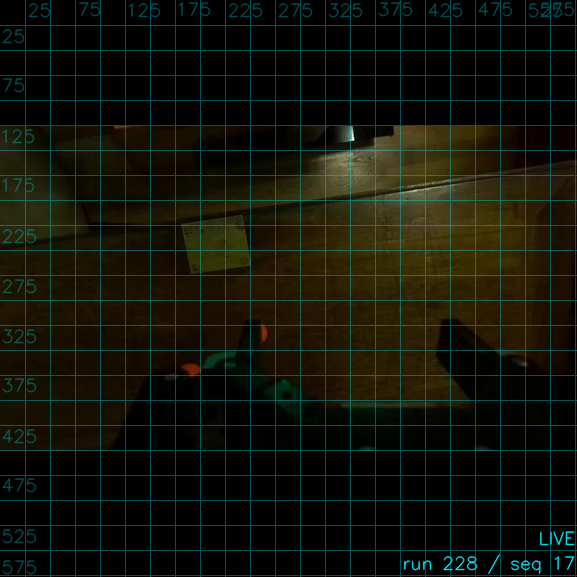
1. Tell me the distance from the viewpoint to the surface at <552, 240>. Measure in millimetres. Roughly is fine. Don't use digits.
four hundred forty-seven millimetres
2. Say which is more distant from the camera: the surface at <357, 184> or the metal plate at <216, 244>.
the surface at <357, 184>
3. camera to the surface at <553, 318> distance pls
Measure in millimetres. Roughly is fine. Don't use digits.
four hundred sixty-seven millimetres
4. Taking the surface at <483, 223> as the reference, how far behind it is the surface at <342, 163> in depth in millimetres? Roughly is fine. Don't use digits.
six hundred thirty-four millimetres
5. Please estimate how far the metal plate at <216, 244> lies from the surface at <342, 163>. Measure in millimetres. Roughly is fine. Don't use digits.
seven hundred seventy-nine millimetres
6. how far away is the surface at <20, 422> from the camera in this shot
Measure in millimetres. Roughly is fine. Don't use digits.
four hundred seventy-six millimetres
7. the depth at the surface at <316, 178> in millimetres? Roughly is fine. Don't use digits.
one thousand seventy-nine millimetres
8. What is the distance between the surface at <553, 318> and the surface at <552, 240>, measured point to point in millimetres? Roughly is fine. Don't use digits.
one hundred nine millimetres
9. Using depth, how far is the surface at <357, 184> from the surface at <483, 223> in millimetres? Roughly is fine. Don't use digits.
seven hundred three millimetres
